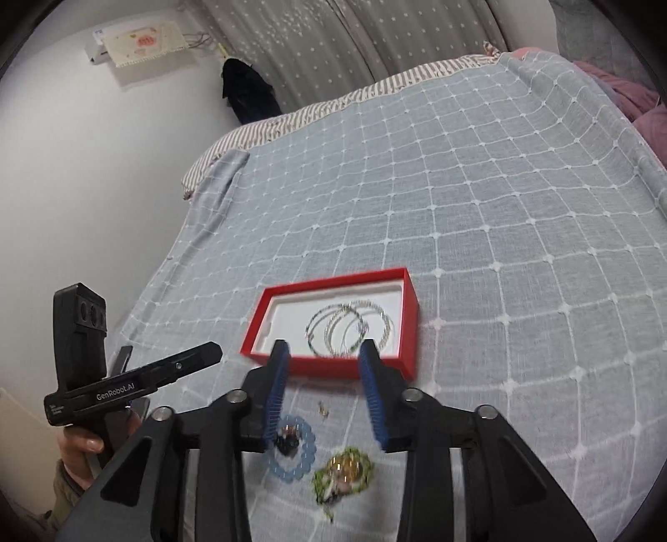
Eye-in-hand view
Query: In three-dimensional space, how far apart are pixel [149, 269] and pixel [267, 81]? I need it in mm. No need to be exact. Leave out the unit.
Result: 2189
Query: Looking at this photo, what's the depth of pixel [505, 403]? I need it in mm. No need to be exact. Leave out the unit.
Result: 156
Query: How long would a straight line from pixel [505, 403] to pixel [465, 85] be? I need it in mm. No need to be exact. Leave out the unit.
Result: 755
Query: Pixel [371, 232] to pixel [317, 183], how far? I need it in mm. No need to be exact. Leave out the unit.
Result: 348
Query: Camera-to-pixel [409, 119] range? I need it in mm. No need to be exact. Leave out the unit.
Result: 568
